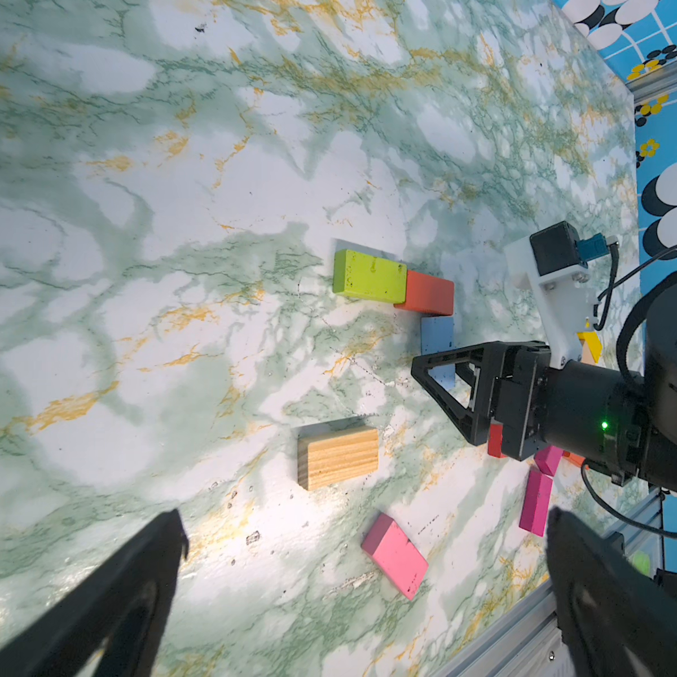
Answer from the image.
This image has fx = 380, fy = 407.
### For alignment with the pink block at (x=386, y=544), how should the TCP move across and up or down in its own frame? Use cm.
2.3 centimetres right and 18.2 centimetres down

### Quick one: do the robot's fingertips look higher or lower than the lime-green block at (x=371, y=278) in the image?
lower

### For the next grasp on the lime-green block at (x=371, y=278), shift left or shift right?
right

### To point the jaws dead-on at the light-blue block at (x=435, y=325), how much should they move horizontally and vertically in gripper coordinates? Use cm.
6.8 centimetres right and 6.5 centimetres down

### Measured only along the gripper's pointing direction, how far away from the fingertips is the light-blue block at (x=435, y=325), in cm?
22.7 centimetres

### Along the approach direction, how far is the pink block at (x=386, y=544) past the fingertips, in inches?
4.7 inches

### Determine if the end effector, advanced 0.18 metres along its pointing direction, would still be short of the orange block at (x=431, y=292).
yes

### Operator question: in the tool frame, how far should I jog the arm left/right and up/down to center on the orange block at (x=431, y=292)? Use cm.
6.4 centimetres right and 4.0 centimetres down

